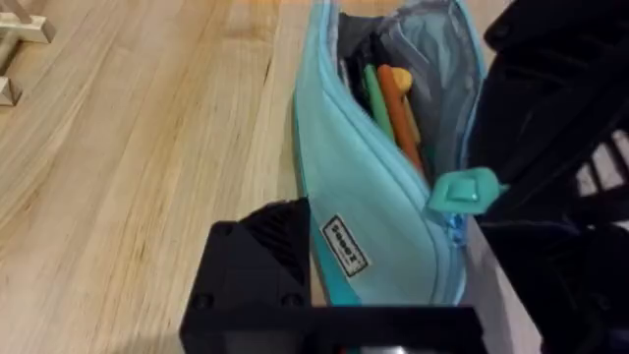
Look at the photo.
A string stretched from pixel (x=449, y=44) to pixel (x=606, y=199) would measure 16.7 cm.
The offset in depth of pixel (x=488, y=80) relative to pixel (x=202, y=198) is -12.2 cm.
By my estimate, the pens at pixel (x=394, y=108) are 24.4 cm from the camera.
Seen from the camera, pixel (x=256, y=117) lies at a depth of 28.7 cm.
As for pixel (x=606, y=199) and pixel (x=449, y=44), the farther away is pixel (x=449, y=44).
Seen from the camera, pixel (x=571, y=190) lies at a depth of 11.1 cm.
